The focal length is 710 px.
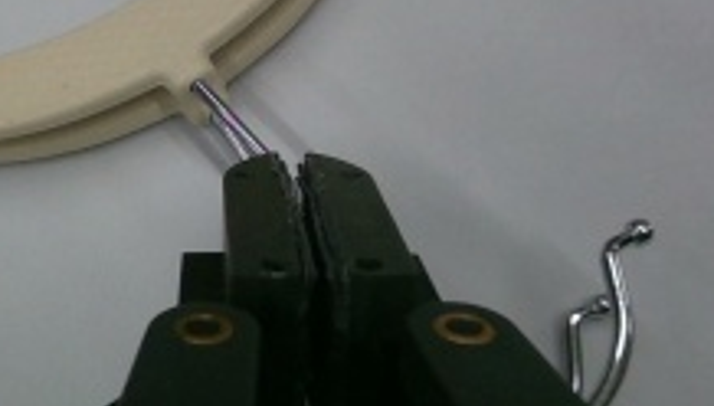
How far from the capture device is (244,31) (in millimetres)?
133

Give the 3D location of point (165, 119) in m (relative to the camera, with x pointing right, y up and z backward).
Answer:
(-0.035, 0.015, -0.127)

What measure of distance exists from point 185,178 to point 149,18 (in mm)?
32

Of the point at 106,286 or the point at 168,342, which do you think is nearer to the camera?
the point at 168,342

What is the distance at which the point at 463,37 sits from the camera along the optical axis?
0.450ft

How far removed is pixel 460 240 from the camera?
0.400 ft

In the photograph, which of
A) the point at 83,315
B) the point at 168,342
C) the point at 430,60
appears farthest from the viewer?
the point at 430,60

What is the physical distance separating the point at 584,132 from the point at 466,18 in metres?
0.030

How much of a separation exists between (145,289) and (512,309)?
0.194ft

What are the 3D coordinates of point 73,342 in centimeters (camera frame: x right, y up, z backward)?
(-4.7, -2.3, -11.3)

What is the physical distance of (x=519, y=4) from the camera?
0.460 feet

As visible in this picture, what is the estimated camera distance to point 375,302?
0.074 meters

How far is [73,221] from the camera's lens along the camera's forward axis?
12.0 cm

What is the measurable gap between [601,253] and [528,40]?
4.1 centimetres

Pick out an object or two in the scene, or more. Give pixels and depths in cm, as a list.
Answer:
- hook (610, 302): 11.9 cm

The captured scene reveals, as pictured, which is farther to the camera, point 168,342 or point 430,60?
point 430,60

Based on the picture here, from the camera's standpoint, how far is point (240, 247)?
76 millimetres

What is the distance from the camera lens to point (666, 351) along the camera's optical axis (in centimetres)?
11.7
